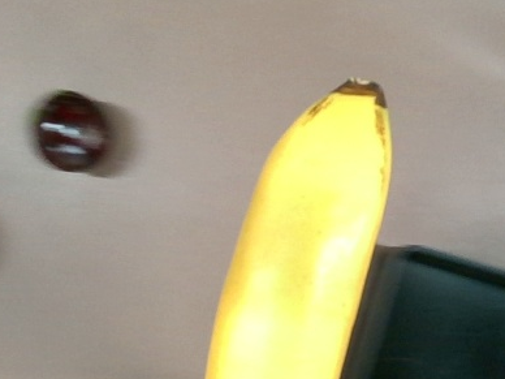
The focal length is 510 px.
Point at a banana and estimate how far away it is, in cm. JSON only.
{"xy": [294, 309], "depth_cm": 11.9}
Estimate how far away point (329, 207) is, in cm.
12.0
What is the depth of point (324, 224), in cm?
11.9
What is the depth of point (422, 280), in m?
0.44
